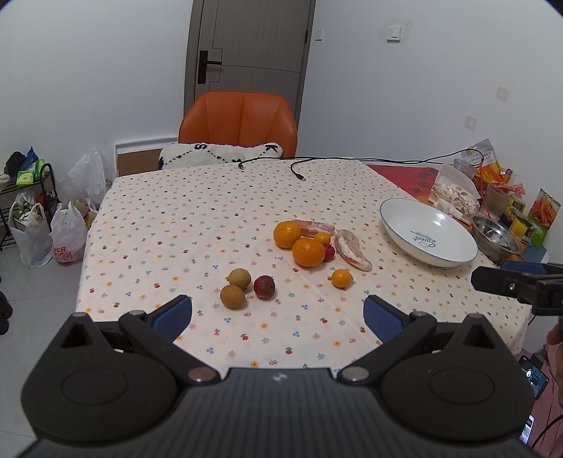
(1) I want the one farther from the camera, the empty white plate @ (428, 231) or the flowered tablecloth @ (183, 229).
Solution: the empty white plate
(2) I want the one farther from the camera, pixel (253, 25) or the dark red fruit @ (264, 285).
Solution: pixel (253, 25)
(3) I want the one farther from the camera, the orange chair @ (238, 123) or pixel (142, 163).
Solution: pixel (142, 163)
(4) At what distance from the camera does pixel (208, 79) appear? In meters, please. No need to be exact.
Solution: 1.47 meters
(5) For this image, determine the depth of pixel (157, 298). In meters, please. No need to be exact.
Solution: 0.27 meters
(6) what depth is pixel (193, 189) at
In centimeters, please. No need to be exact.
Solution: 50 centimeters
